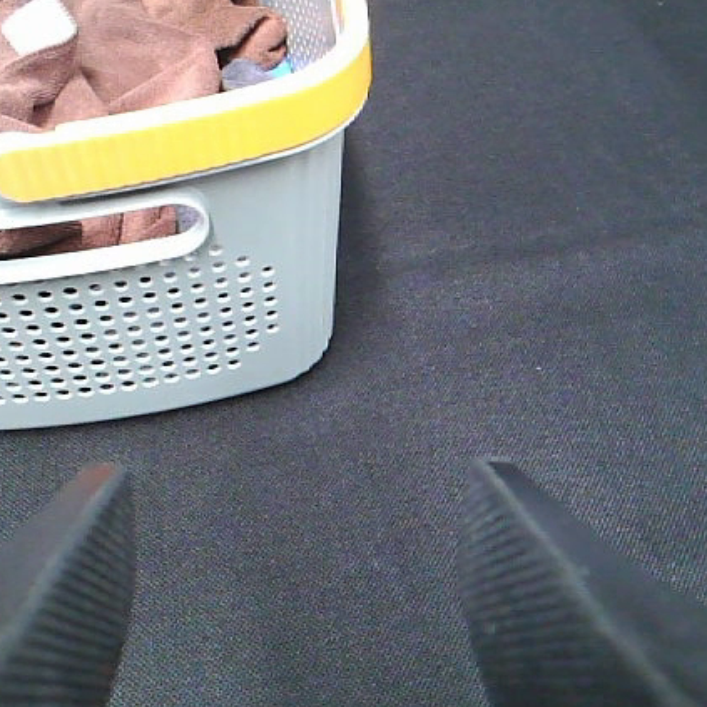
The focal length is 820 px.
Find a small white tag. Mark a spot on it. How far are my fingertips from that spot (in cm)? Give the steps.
Where the fingertips would meet: at (292, 521), depth ≈ 12.1 cm
Small white tag: at (40, 24), depth ≈ 44.5 cm
Forward = object depth - fingertip depth = 44.5 - 12.1 = 32.4 cm
Right of the fingertips ≈ -13.5 cm
Down from the fingertips ≈ -18.2 cm
Total distance = √(forward² + right² + down²) = √(32.4² + (-13.5)² + (-18.2)²) = 39.5 cm
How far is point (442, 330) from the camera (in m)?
0.454
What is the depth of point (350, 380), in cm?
43.5
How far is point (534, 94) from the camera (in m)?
0.585
